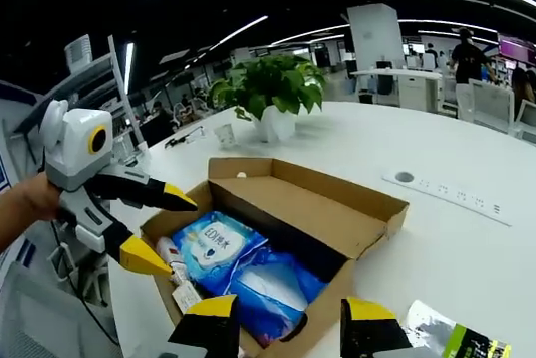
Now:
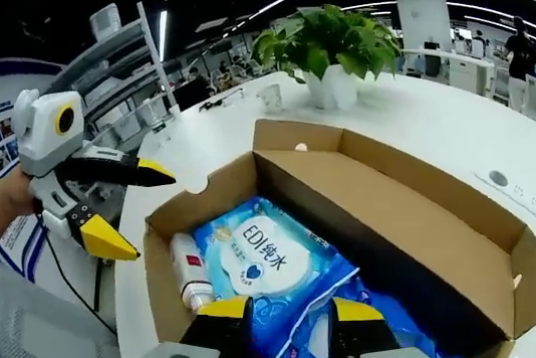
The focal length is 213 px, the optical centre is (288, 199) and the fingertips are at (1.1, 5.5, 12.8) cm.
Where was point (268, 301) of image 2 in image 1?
[220, 267]
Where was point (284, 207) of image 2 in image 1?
[230, 214]
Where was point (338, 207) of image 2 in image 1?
[264, 212]
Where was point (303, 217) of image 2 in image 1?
[242, 218]
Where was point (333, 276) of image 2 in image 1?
[253, 245]
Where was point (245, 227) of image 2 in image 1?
[206, 230]
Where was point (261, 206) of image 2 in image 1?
[216, 217]
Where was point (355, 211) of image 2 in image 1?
[275, 213]
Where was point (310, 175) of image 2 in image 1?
[247, 193]
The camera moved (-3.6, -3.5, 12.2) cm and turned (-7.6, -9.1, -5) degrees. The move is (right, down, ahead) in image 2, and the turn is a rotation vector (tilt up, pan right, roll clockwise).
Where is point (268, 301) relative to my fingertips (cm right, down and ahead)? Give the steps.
Match in image 1: (220, 267)
Lens distortion: small
Without the rotation = (220, 267) rotated by (7.6, 9.1, 5) degrees = (253, 231)
Parallax in y = 231 - 301 = -70 px
Pixels from centre = 231 - 199 = 32 px
Depth = (focal length * move down - pixels from centre * move ahead) / parallax = (213 * (-3.5) - 32 * 12.2) / (-70) = (-745.5 - 390.4) / (-70) = -1135.9 / (-70) = 16.2 cm
Right of the camera ≈ -1.7 cm
Down from the camera ≈ 8.4 cm
From the fingertips = (right, down, depth) - fingertips = (-1.7, 8.4, 16.2) - (1.1, 5.5, 12.8) = (-2.8, 2.9, 3.4) cm
Between the fingers? no
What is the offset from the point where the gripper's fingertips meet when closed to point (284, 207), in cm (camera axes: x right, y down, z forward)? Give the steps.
Match in image 1: (230, 214)
Lens distortion: small
Without the rotation = (230, 214) rotated by (7.6, 9.1, 5) degrees = (265, 182)
Parallax in y = 182 - 207 = -25 px
Pixels from centre = 182 - 199 = -17 px
Depth = (focal length * move down - pixels from centre * move ahead) / parallax = (213 * (-3.5) - (-17) * 12.2) / (-25) = (-745.5 - (-207.4)) / (-25) = -538.1 / (-25) = 21.5 cm
Right of the camera = (x - centre x) * depth / focal length = (284 - 288) * 21.5 / 213 = -0.4 cm
Down from the camera = (y - centre y) * depth / focal length = (207 - 199) * 21.5 / 213 = 0.8 cm
From the fingertips = (right, down, depth) - fingertips = (-0.4, 0.8, 21.5) - (1.1, 5.5, 12.8) = (-1.5, -4.7, 8.7) cm
Between the fingers? no
